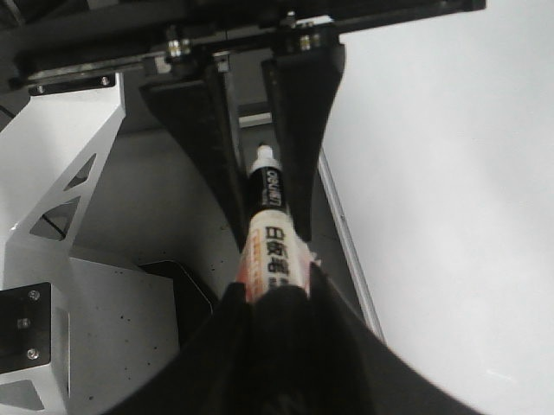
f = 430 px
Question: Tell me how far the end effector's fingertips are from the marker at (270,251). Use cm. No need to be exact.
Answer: roughly 2 centimetres

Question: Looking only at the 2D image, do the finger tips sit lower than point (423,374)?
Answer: no

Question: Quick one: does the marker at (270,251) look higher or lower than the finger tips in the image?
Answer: higher

